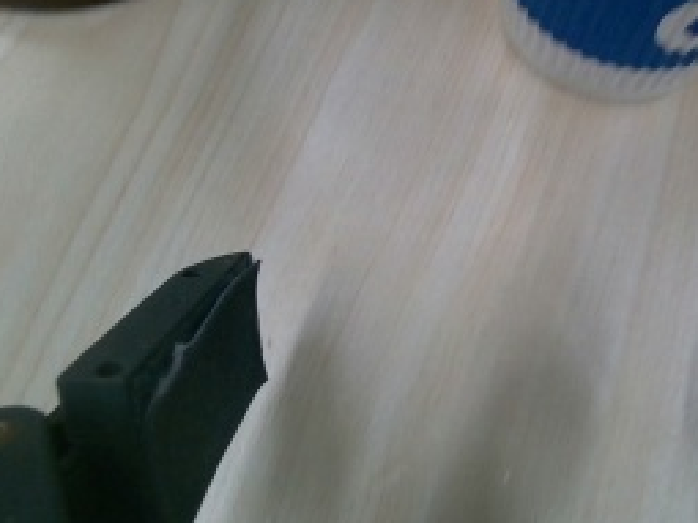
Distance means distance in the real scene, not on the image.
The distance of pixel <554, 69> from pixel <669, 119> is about thirty-two millimetres.
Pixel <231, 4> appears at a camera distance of one hundred fifty-one millimetres.
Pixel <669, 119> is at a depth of one hundred thirty-five millimetres.
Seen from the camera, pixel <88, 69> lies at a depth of one hundred forty-seven millimetres.
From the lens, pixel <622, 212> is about one hundred twenty-nine millimetres away.
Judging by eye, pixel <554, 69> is one hundred thirty-five millimetres from the camera.
